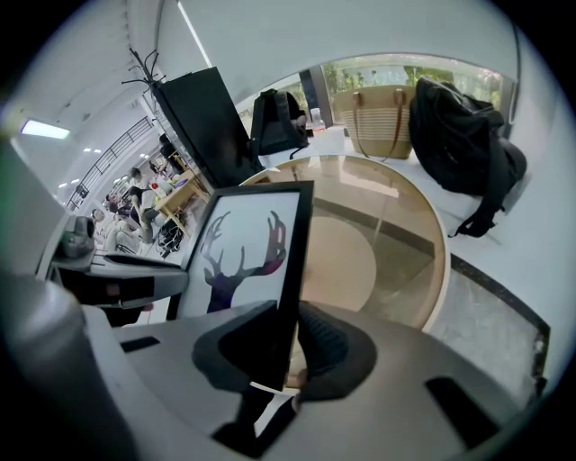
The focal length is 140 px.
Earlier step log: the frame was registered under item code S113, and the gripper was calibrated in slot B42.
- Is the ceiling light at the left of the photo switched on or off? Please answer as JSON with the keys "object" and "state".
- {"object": "ceiling light", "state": "on"}
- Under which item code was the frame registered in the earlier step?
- The frame was registered under item code S113.
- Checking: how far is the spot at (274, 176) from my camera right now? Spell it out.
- fifty centimetres
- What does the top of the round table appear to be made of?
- The top of the round table appears to be made of transparent glass.
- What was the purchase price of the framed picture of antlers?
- Cannot be determined from the photo.
